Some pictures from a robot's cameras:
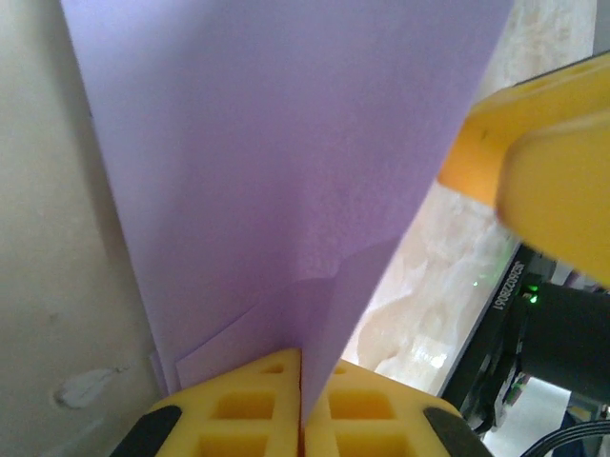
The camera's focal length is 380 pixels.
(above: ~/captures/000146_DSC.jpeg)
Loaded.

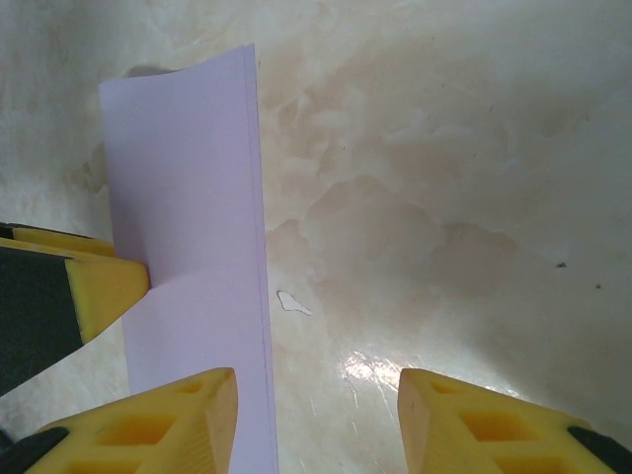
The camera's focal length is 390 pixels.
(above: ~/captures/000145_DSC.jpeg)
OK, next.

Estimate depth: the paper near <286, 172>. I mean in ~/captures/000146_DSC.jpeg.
88 millimeters
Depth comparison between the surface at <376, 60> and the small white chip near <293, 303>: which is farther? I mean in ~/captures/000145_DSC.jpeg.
the small white chip near <293, 303>
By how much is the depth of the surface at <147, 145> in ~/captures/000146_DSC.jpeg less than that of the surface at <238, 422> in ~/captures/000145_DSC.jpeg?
107 millimeters
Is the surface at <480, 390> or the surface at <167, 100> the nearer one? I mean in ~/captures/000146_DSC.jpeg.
the surface at <167, 100>
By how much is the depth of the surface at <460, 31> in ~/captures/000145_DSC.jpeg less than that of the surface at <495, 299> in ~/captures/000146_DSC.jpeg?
137 millimeters
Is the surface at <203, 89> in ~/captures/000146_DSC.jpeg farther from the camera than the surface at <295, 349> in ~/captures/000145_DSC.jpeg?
no
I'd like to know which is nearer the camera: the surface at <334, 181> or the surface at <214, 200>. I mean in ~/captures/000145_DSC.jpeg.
the surface at <334, 181>
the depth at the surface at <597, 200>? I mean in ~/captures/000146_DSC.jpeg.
49 millimeters
